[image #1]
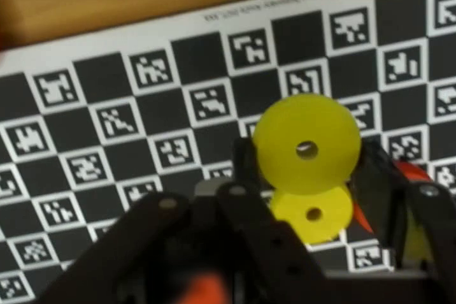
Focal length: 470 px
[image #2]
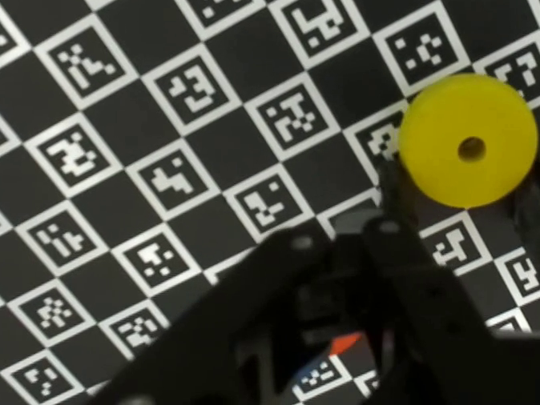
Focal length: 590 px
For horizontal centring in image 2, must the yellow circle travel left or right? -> left
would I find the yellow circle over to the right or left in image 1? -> right
